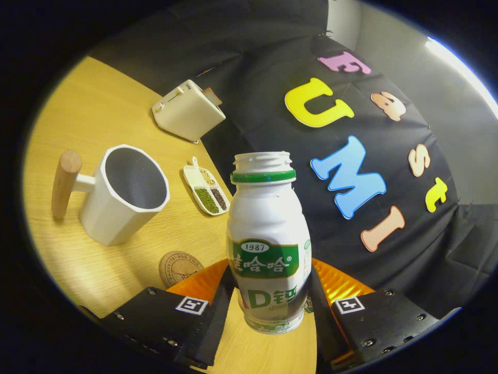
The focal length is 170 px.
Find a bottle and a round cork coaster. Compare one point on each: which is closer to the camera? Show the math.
Bottle: pixel (270, 251), depth: about 8.7 cm
Round cork coaster: pixel (179, 265), depth: about 21.5 cm
Depths: 8.7 < 21.5
Answer: bottle
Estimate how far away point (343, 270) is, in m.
0.746
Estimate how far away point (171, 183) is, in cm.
38.6
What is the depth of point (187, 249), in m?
0.271
